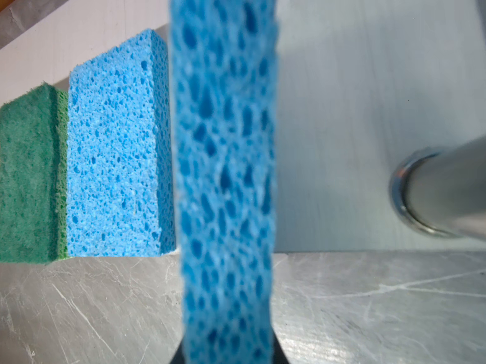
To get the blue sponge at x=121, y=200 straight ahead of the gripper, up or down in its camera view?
Up
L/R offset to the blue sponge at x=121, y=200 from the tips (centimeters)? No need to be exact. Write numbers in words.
Left seven centimetres
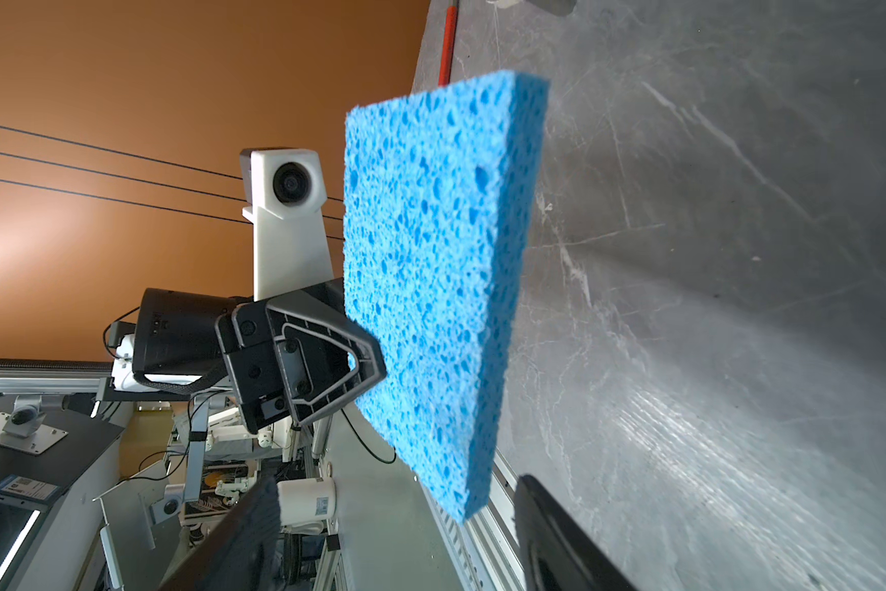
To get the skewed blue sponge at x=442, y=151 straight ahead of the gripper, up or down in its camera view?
Up
